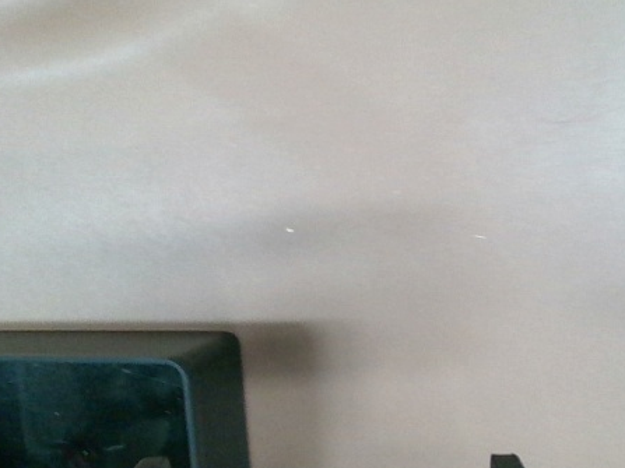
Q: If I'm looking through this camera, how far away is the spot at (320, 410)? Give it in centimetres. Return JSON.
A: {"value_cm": 42.5}
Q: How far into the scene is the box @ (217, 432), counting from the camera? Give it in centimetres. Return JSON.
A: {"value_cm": 36.9}
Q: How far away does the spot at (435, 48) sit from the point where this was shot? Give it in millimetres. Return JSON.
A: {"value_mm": 382}
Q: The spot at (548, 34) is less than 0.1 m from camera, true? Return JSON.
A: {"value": false}
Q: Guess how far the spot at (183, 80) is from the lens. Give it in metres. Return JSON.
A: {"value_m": 0.436}
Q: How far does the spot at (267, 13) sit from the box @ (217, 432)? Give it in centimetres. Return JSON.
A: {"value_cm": 30.4}
